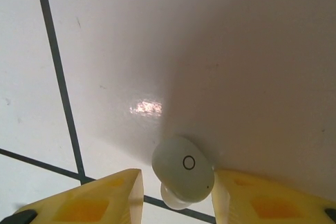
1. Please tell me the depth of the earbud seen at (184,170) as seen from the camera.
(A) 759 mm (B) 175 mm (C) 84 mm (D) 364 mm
C
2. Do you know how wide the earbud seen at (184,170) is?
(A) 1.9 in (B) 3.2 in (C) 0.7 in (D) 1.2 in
C
